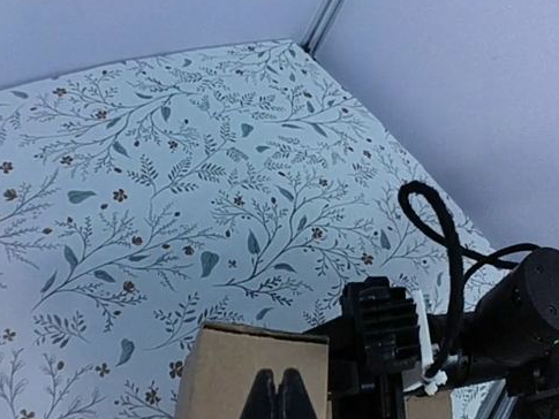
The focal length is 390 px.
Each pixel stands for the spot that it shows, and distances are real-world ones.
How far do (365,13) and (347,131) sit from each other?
0.907ft

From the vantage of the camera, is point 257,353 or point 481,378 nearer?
point 257,353

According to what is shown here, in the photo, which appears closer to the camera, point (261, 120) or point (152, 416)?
point (152, 416)

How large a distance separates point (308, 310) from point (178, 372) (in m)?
0.159

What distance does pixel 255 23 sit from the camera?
0.680 metres

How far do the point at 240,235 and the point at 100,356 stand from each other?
0.207 m

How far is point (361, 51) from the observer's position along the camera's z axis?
75.5cm

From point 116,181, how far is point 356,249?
310mm

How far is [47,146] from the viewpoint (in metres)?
0.412

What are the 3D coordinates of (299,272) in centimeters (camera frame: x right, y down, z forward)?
(2.3, 7.3, 45.1)

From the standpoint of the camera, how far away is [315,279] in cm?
45.4

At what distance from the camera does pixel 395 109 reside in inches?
29.49

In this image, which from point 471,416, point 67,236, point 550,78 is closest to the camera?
point 67,236

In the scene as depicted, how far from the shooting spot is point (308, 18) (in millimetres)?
766

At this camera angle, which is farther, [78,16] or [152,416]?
[78,16]

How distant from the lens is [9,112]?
1.355 ft

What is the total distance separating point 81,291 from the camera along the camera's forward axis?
340 millimetres

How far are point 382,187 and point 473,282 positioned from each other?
211mm

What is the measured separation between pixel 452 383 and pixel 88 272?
1.089ft

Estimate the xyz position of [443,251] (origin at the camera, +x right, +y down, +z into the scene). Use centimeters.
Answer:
(25.1, 6.7, 56.8)

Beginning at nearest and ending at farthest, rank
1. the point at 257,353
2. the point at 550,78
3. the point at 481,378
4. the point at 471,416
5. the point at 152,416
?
the point at 257,353 < the point at 481,378 < the point at 152,416 < the point at 471,416 < the point at 550,78

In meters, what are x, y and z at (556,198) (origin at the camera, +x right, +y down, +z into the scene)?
(0.482, -0.012, 0.570)

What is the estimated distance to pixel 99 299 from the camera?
34.4 cm
